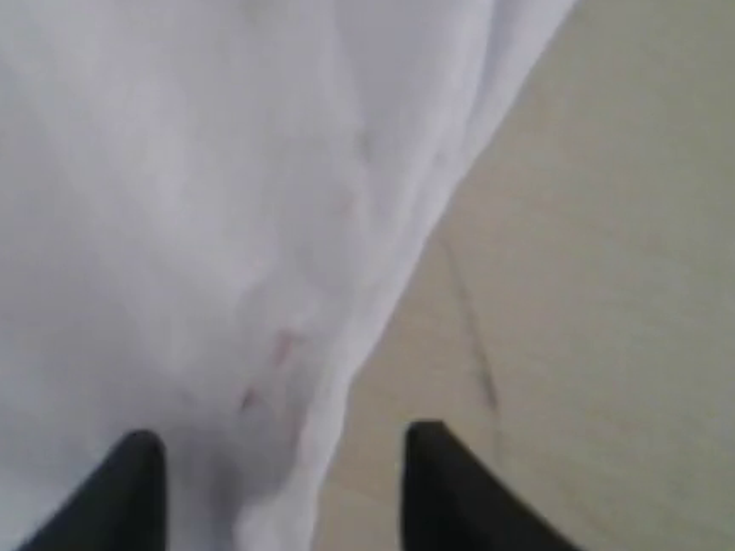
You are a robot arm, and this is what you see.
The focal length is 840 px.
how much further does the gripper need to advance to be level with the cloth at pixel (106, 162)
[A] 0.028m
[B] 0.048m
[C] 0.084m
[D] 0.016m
[A]
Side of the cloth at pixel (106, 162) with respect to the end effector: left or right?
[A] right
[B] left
[B]
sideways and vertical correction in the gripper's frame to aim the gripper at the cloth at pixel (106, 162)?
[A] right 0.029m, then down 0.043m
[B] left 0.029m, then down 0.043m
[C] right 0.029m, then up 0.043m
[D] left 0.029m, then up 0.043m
[D]
